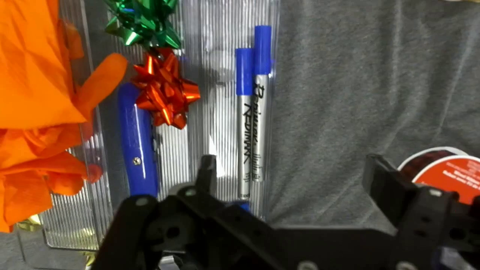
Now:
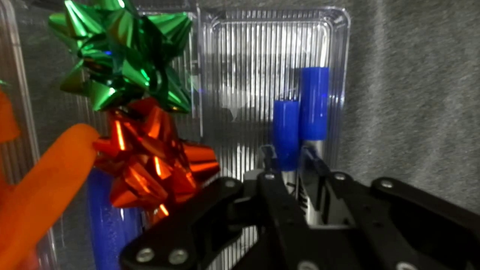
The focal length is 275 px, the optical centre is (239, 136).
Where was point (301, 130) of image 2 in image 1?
[254, 69]
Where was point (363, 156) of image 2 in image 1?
[299, 90]
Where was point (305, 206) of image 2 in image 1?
[256, 120]
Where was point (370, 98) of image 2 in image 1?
[302, 49]
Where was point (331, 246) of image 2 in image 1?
on the gripper
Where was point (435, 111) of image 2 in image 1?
[347, 60]
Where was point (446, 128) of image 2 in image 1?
[354, 72]
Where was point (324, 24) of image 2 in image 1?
out of view
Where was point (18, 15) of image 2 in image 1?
out of view
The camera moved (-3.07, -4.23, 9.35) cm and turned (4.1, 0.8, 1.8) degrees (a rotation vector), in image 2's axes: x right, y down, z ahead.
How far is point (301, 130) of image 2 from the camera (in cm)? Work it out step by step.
In image 1: (254, 69)
Lens distortion: small
With the camera's turn undone = (254, 69) rotated by (-4.1, -0.8, -1.8) degrees = (248, 89)
Shift in x = 248 − 301 = -53 px
Pixels from centre = 248 − 239 = 9 px
Depth = (focal length × move right − pixels from centre × move ahead) ÷ shift = (275 × (-3.07) − 9 × 9.35) ÷ (-53) = (-844.25 − 84.15) ÷ (-53) = -928.4 ÷ (-53) = 17.5 cm
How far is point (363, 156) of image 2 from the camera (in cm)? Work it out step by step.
In image 1: (299, 90)
Lens distortion: small
With the camera's turn undone = (299, 90) rotated by (-4.1, -0.8, -1.8) degrees = (293, 108)
Shift in x = 293 − 363 = -70 px
Pixels from centre = 293 − 239 = 54 px
Depth = (focal length × move right − pixels from centre × move ahead) ÷ shift = (275 × (-3.07) − 54 × 9.35) ÷ (-70) = (-844.25 − 504.9) ÷ (-70) = -1349.15 ÷ (-70) = 19.3 cm
